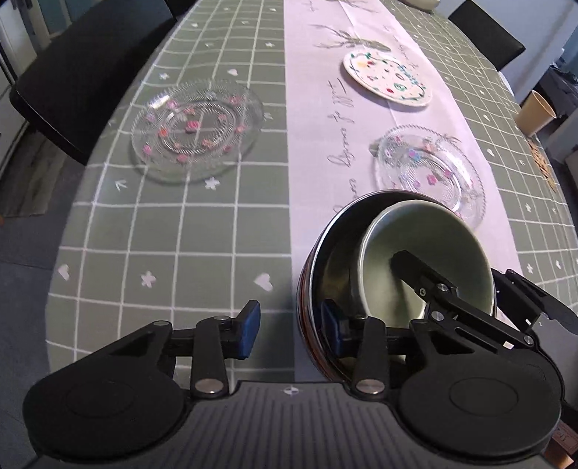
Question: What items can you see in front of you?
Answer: I can see a dark bowl, a greenish-grey round dish, a few clear or patterned plates, a floral tablecloth, a pink runner, a brown cup, dark chairs and my black gripper.

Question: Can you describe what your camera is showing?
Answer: My black gripper is at a dark bowl with a lighter, greenish-grey round dish inside it, on a table with a checked floral cloth, a pink runner and a few plates.

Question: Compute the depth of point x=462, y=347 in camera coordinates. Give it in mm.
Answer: It's roughly 70 mm from the lens.

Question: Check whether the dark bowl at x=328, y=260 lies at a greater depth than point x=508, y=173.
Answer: No.

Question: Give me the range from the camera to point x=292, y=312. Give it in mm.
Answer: I'd estimate 218 mm.

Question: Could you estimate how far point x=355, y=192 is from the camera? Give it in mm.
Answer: Maybe 270 mm.

